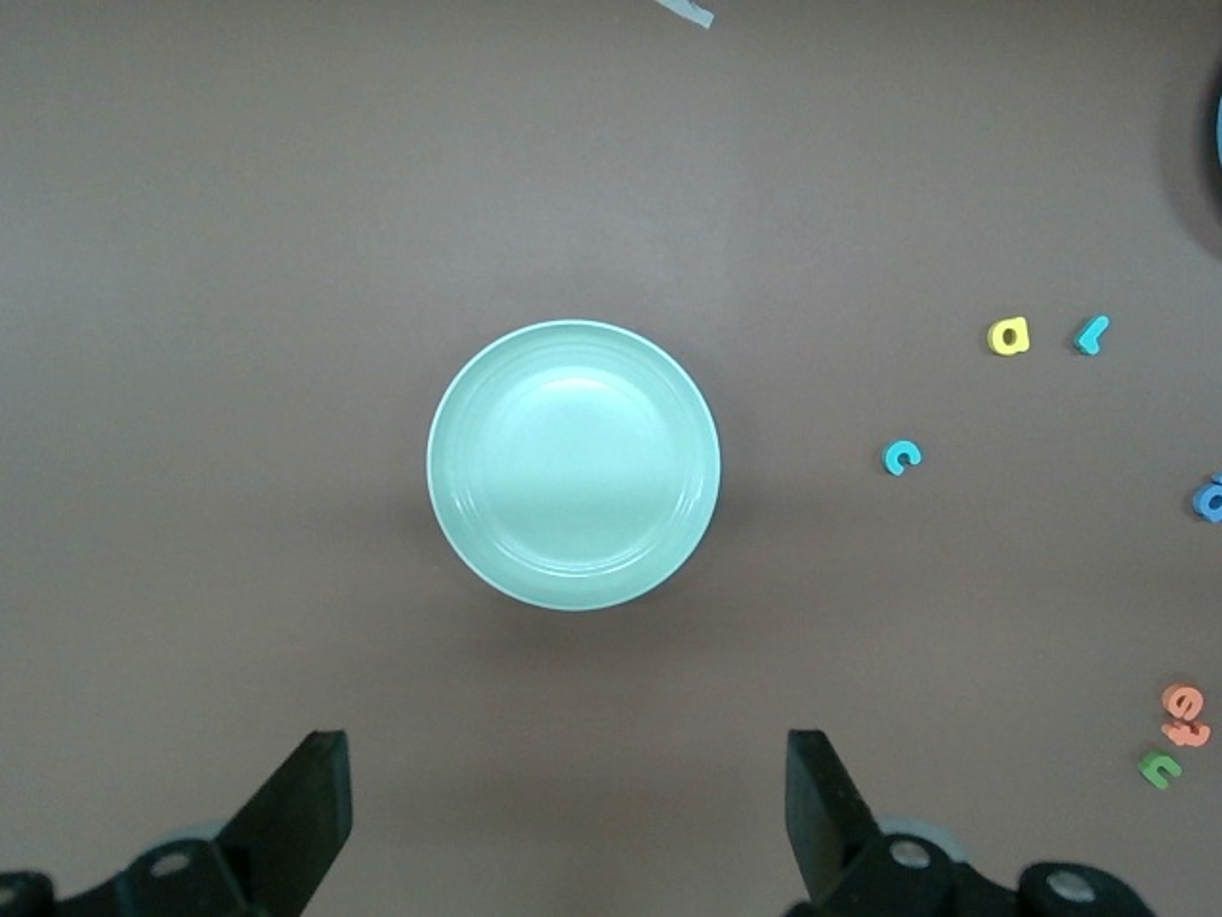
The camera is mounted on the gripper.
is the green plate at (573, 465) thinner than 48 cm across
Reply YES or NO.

YES

